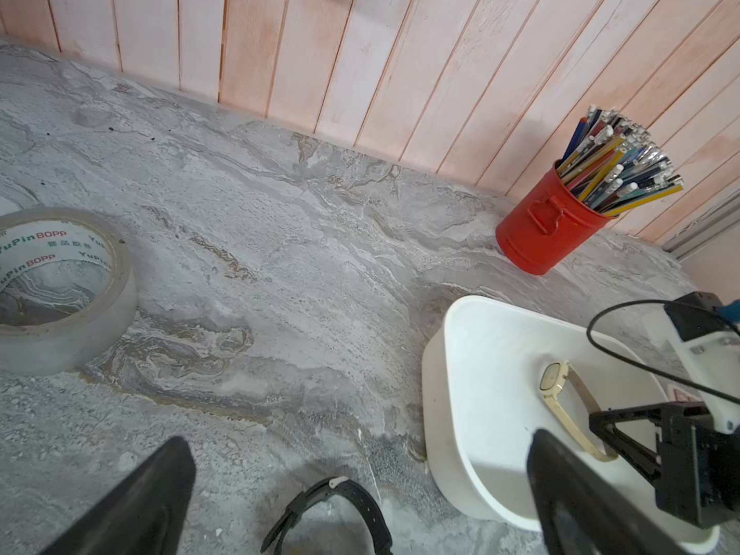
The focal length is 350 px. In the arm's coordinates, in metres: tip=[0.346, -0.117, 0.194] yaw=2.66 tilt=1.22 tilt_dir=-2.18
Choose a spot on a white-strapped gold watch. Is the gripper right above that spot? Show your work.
White-strapped gold watch: at (560, 371)
Where the gripper would land: (260, 526)
Error right in the picture ≈ 0.266 m
Error up in the picture ≈ 0.122 m
Picture right, in the arm's axes = (cos(yaw), sin(yaw)) = (cos(2.66), sin(2.66)) = (-0.886, 0.463)
Picture up, in the arm's axes = (-sin(yaw), cos(yaw)) = (-0.463, -0.886)
Move = error right × picture right + error up × picture up = 0.266 × (-0.886, 0.463) + 0.122 × (-0.463, -0.886) = (-0.292, 0.015) m
Target = tip + move = (0.346, -0.117) + (-0.292, 0.015) = (0.054, -0.102) m
Length of the move = √((-0.292)² + 0.015²) = 0.292 m
Lined up (within 0.02 m)? 0.292 ≥ 0.02, so no
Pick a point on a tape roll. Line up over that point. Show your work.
Tape roll: at (34, 237)
Where the gripper would land: (260, 526)
Error right in the picture ≈ -0.189 m
Error up in the picture ≈ 0.143 m
Picture right, in the arm's axes = (cos(yaw), sin(yaw)) = (cos(2.66), sin(2.66)) = (-0.886, 0.463)
Picture up, in the arm's axes = (-sin(yaw), cos(yaw)) = (-0.463, -0.886)
Move = error right × picture right + error up × picture up = -0.189 × (-0.886, 0.463) + 0.143 × (-0.463, -0.886) = (0.101, -0.214) m
Target = tip + move = (0.346, -0.117) + (0.101, -0.214) = (0.447, -0.331) m
Length of the move = √(0.101² + (-0.214)²) = 0.237 m
Lined up before moving (within 0.02 m)? 0.237 ≥ 0.02, so no
